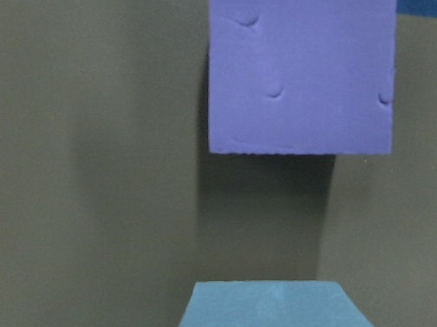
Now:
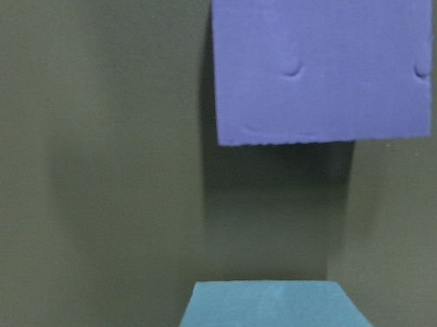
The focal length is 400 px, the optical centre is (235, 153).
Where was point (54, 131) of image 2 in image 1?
[67, 132]
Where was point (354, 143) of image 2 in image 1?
[333, 157]
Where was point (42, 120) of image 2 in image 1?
[58, 123]
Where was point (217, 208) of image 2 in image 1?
[209, 210]
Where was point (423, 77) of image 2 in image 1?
[386, 103]
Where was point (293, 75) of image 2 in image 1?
[275, 97]
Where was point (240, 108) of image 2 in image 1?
[229, 122]
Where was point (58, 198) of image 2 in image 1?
[67, 193]
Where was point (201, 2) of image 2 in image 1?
[204, 26]
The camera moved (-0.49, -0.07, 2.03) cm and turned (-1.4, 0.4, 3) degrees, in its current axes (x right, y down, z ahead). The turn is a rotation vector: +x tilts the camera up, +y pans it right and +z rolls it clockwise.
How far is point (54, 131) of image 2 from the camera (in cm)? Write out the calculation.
In image 1: (67, 132)
Lens distortion: small
With the camera's turn undone = (67, 132) rotated by (1.4, -0.4, -3) degrees = (62, 131)
Shift in x = 62 − 54 = 8 px, too small to triangulate
Depth ≈ 16.8 cm
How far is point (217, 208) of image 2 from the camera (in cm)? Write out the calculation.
In image 1: (209, 210)
Lens distortion: small
With the camera's turn undone = (209, 210) rotated by (1.4, -0.4, -3) degrees = (209, 201)
Shift in x = 209 − 217 = -8 px, too small to triangulate
Depth ≈ 17.7 cm
